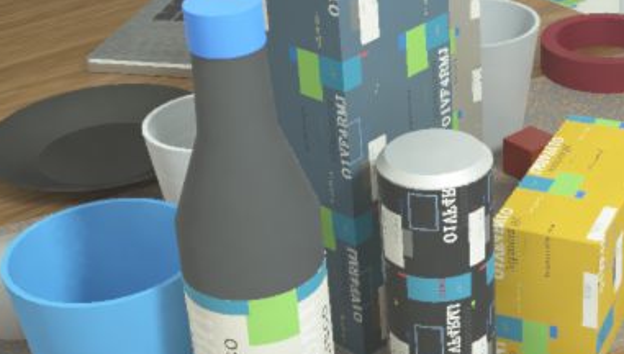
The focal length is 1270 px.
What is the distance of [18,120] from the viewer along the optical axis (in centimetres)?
91.3

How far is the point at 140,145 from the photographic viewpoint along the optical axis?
0.892 metres

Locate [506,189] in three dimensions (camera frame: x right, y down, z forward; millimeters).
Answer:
(124, 8, 805)

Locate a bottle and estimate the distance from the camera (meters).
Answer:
(254, 274), 0.510 meters

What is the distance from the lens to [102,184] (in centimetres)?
83.2

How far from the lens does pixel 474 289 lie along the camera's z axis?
58.2 centimetres

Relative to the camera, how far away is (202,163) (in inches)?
19.89

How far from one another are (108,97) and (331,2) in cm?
40.2

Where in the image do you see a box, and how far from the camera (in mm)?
(352, 74), 589 mm

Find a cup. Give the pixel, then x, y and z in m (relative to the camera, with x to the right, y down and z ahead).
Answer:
(112, 346), at (-0.084, 0.072, 0.552)

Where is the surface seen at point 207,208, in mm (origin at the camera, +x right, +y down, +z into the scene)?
(-41, 12, 506)

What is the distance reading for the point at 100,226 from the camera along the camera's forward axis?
61.8 cm

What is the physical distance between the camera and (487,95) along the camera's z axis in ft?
2.683

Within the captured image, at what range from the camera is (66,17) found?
113.1 centimetres
